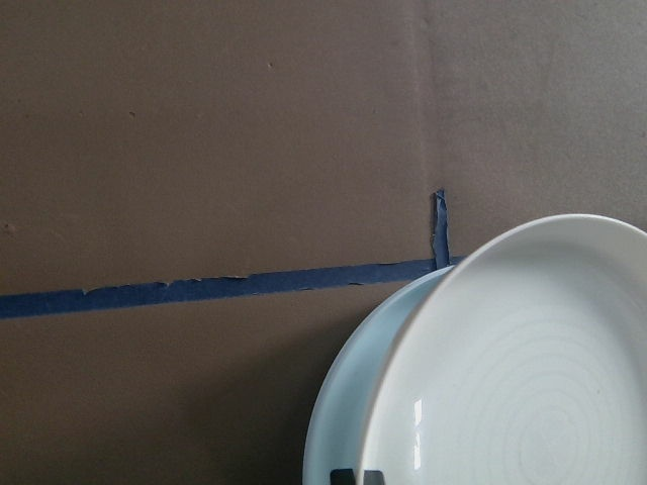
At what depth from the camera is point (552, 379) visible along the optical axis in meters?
0.191

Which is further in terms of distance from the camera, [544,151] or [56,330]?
[544,151]

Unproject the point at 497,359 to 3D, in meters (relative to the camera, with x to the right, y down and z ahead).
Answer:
(0.067, 0.041, 0.183)

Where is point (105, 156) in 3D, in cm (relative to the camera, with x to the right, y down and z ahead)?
(-9.5, -4.2, 20.9)

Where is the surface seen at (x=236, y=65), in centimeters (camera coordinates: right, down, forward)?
(-4.1, -8.8, 22.5)

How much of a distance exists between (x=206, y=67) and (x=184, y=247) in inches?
3.33

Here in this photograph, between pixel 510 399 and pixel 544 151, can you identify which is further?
pixel 544 151

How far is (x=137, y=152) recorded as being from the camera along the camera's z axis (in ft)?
0.697

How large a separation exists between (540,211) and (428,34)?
111 millimetres

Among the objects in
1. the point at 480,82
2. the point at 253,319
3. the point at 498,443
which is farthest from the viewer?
the point at 480,82

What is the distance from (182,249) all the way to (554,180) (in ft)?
0.647

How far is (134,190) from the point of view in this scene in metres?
0.211

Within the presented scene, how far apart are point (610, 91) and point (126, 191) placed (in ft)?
0.871

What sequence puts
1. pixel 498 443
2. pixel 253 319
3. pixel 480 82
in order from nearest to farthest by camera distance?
pixel 498 443
pixel 253 319
pixel 480 82

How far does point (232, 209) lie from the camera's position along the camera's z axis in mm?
219

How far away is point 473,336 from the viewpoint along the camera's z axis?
179 mm

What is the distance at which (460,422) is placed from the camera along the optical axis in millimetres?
179

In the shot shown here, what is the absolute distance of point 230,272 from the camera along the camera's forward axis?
217 mm

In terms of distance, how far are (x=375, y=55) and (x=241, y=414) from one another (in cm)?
18.6

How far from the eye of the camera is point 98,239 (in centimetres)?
20.6

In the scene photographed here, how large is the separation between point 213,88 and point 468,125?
0.130m

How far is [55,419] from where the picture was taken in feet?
0.649

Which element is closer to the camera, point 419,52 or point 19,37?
point 19,37
